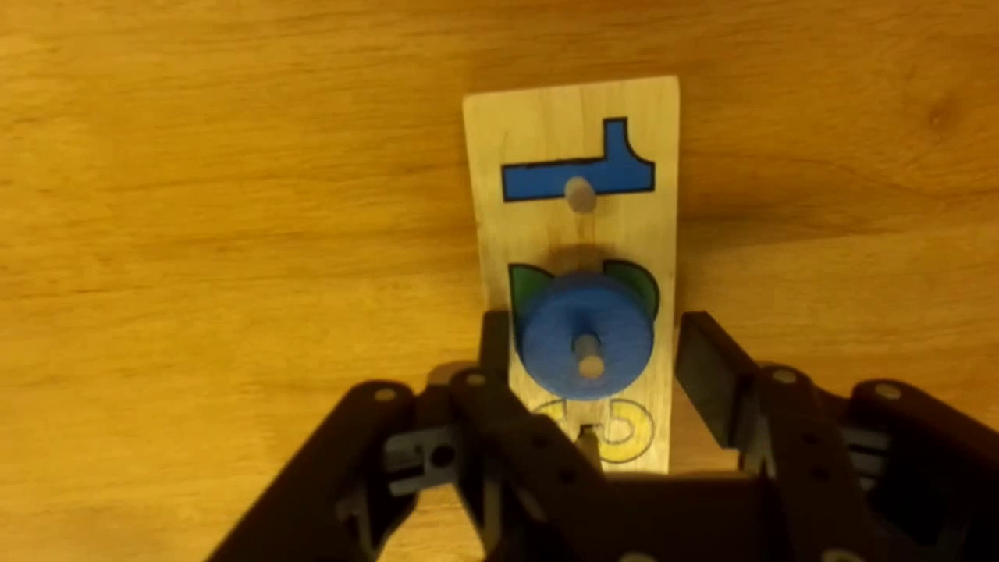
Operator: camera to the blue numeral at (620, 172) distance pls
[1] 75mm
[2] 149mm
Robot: [2]
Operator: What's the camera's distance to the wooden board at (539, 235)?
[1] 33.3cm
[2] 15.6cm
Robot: [2]
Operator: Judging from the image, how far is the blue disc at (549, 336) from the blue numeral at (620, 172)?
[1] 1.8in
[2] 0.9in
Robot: [1]
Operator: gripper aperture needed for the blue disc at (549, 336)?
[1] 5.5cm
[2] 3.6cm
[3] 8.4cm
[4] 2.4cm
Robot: [2]
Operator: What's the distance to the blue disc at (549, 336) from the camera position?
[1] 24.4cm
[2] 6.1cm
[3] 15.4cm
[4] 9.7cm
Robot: [3]
